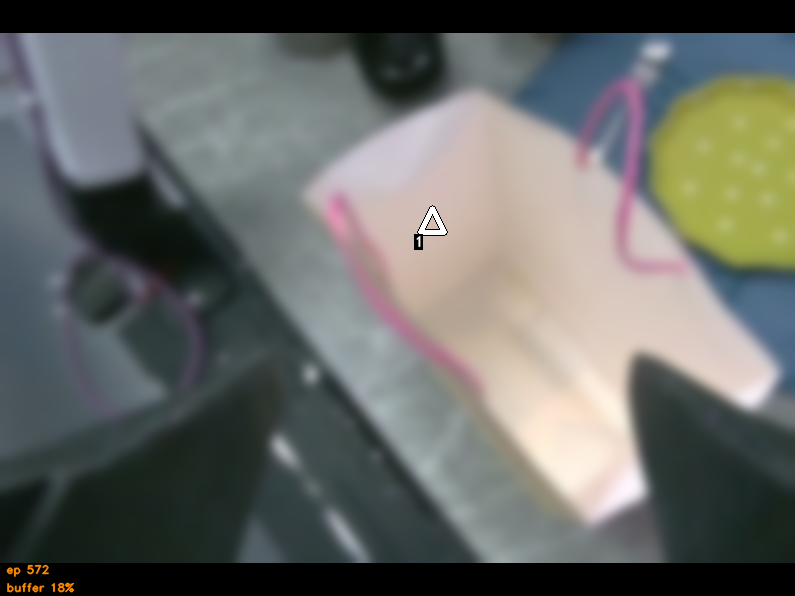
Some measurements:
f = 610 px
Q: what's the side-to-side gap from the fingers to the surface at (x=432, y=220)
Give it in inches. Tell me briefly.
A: Something like 0.9 inches to the left.
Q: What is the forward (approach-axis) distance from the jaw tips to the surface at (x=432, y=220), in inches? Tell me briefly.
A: 8.7 inches or so.
